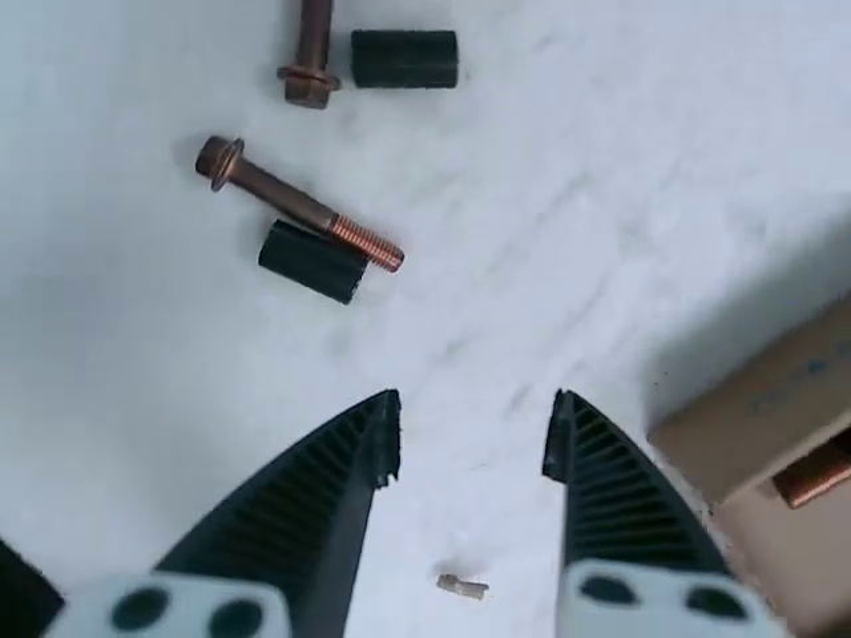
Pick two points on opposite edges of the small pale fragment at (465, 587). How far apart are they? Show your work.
Real size: about 2.0 cm
Edge pixels: (436, 579), (486, 593)
Size in pixels = sqrt((486 - 436)^2 + (593 - 579)^2) = 52 px
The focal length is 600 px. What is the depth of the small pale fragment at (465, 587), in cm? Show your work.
Depth = focal length * real size / size in pixels = 600 * 2.0 / 52 = 23.1 cm
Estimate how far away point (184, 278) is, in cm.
21.3
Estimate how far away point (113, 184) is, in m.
0.206
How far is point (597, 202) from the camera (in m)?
0.215
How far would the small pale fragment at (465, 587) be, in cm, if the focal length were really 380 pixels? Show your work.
Depth = focal length * real size / size in pixels = 380 * 2.0 / 52 = 14.6 cm
